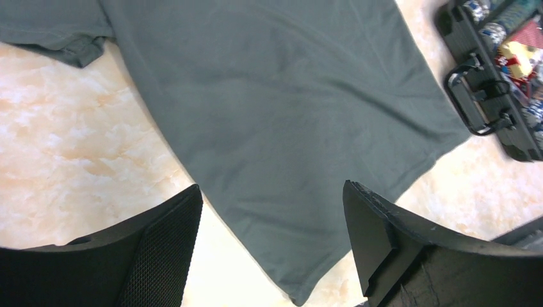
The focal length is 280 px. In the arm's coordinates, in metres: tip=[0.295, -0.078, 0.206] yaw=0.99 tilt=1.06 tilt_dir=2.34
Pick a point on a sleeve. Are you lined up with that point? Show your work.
Sleeve: pixel (57, 28)
Spot straight below the gripper: (218, 192)
Error right in the picture ≈ -0.170 m
Error up in the picture ≈ 0.165 m
Picture right, in the arm's axes = (cos(yaw), sin(yaw)) = (cos(0.99), sin(0.99)) = (0.549, 0.836)
Picture up, in the arm's axes = (-sin(yaw), cos(yaw)) = (-0.836, 0.549)
Move = error right · picture right + error up · picture up = -0.170 · (0.549, 0.836) + 0.165 · (-0.836, 0.549) = (-0.231, -0.052) m
New position = tip + move = (0.295, -0.078) + (-0.231, -0.052) = (0.064, -0.130) m
Distance to move = √((-0.231)² + (-0.052)²) = 0.237 m
Lined up (within 0.02 m)? 0.237 ≥ 0.02, so no
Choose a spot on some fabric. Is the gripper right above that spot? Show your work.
Fabric: pixel (289, 89)
Spot straight below the gripper: (218, 192)
Error right in the picture ≈ 0.089 m
Error up in the picture ≈ 0.136 m
Picture right, in the arm's axes = (cos(yaw), sin(yaw)) = (cos(0.99), sin(0.99)) = (0.549, 0.836)
Picture up, in the arm's axes = (-sin(yaw), cos(yaw)) = (-0.836, 0.549)
Move = error right · picture right + error up · picture up = 0.089 · (0.549, 0.836) + 0.136 · (-0.836, 0.549) = (-0.065, 0.149) m
New position = tip + move = (0.295, -0.078) + (-0.065, 0.149) = (0.230, 0.071) m
Distance to move = √((-0.065)² + 0.149²) = 0.163 m
Lined up (within 0.02 m)? 0.163 ≥ 0.02, so no
